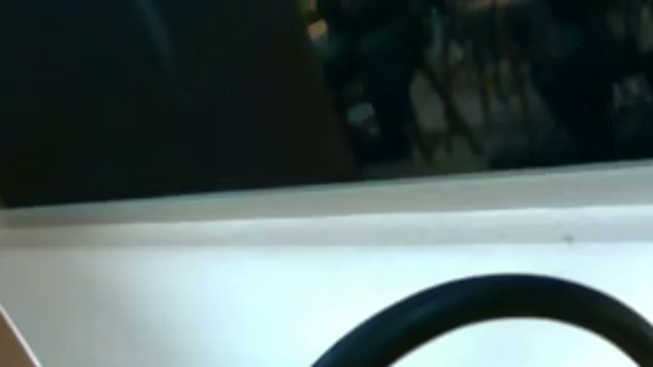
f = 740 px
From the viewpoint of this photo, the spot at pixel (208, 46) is 78.3 centimetres away.
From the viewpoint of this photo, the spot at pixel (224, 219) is 71.5 centimetres away.
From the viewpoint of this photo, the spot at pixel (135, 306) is 84.0 centimetres away.
